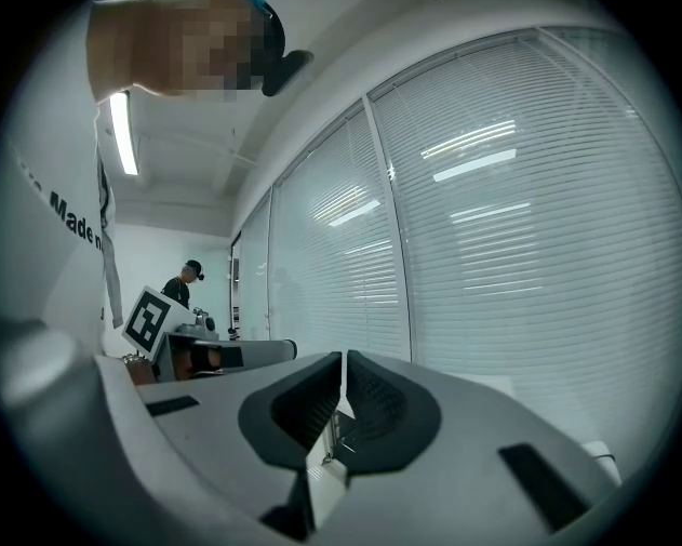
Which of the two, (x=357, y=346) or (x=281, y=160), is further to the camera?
(x=281, y=160)

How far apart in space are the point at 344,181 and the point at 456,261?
61.9cm

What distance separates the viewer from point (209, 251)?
2295 millimetres

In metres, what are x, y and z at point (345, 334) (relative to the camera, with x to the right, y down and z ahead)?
(0.018, 0.260, 0.664)

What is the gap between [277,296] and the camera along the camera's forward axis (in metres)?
1.123

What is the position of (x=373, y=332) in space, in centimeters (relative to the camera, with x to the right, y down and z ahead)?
(11.7, 21.7, 56.8)

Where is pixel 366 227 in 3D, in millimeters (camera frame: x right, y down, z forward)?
(102, -179, 622)

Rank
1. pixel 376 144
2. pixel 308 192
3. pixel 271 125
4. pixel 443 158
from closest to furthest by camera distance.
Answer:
pixel 443 158, pixel 376 144, pixel 308 192, pixel 271 125

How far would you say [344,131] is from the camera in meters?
0.775

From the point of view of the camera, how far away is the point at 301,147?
3.363ft

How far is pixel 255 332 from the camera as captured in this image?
4.756 ft

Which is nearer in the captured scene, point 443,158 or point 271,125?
point 443,158

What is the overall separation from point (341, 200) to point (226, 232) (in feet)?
8.943

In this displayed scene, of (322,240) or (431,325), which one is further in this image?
(322,240)

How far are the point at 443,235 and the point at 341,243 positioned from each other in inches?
16.54

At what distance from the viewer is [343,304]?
0.684 m

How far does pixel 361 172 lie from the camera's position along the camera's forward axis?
2.169ft

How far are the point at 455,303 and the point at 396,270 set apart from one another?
208 millimetres

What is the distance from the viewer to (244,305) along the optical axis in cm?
174.2

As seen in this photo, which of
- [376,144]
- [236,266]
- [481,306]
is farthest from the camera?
[236,266]

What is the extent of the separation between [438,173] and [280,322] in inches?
46.49

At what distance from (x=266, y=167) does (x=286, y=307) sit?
1630 millimetres

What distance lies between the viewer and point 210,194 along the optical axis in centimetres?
242.2
